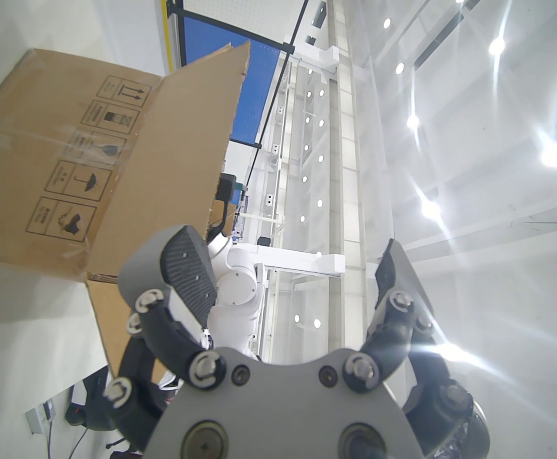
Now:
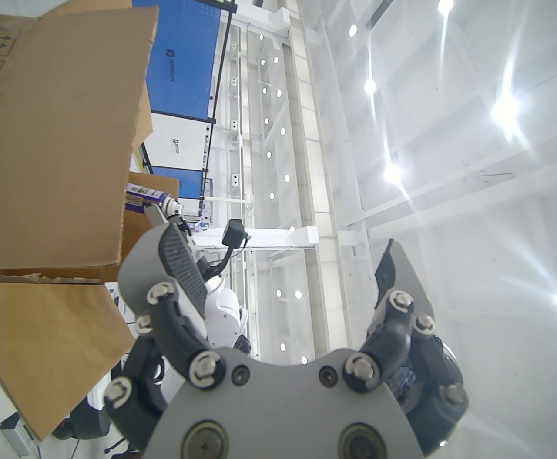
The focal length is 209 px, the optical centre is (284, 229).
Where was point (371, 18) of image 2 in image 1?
[419, 57]
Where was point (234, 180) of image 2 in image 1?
[268, 199]
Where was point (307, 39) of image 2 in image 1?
[353, 75]
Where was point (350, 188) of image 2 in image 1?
[384, 220]
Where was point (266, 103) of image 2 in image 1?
[308, 131]
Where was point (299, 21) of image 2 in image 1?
[348, 58]
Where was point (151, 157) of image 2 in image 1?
hidden
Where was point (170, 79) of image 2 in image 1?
hidden
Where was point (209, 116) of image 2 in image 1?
[256, 142]
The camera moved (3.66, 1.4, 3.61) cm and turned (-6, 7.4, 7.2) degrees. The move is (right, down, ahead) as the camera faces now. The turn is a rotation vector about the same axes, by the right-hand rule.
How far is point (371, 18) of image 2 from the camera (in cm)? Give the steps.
Match in image 1: (419, 57)
Lens distortion: too large to triangulate
Depth by eye ≈ 414.3 cm
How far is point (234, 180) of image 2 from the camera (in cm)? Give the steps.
Match in image 1: (268, 199)
Lens distortion: small
With the camera's turn undone = (268, 199) rotated by (6, -7.4, -7.2) degrees = (235, 180)
Disparity in x = 235 - 234 = 1 px, too small to triangulate
Depth by eye ≈ 677.8 cm
